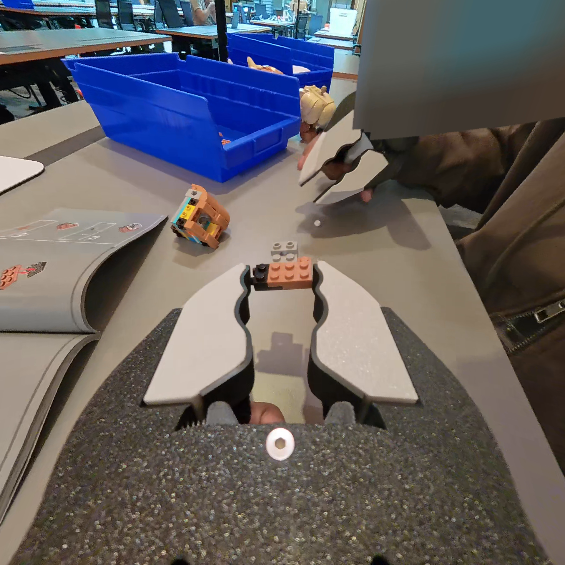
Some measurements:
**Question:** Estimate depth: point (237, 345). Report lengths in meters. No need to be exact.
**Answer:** Approx. 0.08 meters.

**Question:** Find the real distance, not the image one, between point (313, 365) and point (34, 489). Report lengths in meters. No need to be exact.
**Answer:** Approx. 0.17 meters.

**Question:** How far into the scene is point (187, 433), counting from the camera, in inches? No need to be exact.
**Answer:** Approx. 2 inches.

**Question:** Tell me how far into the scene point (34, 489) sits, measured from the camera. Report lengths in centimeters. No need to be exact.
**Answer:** Approx. 12 centimeters.

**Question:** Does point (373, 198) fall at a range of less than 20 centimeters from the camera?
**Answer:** No.

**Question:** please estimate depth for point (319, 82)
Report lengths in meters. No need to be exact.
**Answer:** Approx. 0.76 meters.

